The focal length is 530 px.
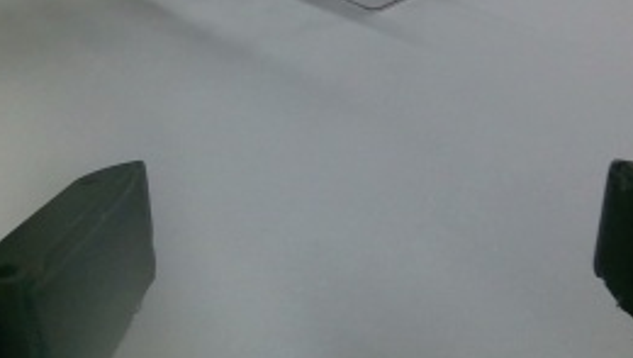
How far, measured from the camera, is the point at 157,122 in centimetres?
26.8

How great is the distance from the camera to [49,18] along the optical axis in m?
0.379

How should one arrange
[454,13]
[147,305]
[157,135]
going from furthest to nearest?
1. [454,13]
2. [157,135]
3. [147,305]

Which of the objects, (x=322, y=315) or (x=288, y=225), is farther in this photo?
(x=288, y=225)

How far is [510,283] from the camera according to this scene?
176mm

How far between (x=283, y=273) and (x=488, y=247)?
7.3 centimetres

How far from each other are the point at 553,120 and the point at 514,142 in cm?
2.6

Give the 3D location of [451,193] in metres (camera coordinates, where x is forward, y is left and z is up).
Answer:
(0.210, -0.054, -0.006)

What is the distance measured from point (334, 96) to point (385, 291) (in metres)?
0.122

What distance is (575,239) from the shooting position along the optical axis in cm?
18.6

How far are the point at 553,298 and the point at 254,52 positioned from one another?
8.49 inches

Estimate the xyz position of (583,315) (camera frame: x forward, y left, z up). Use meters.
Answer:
(0.164, -0.083, -0.042)

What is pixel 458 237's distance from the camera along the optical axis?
193mm

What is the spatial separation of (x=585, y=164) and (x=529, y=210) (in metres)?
0.038

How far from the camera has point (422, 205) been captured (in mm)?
207

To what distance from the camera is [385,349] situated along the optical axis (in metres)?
0.163

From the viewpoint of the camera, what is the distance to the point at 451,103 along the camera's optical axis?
25.6 cm

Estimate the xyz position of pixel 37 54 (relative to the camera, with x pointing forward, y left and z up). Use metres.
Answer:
(0.337, 0.178, 0.080)

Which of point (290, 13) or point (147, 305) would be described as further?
point (290, 13)

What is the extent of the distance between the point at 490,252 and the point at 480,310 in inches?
0.99

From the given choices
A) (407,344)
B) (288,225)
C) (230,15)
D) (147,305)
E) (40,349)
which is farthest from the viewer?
(230,15)

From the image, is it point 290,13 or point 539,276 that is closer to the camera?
point 539,276

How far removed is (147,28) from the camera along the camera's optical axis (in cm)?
35.1
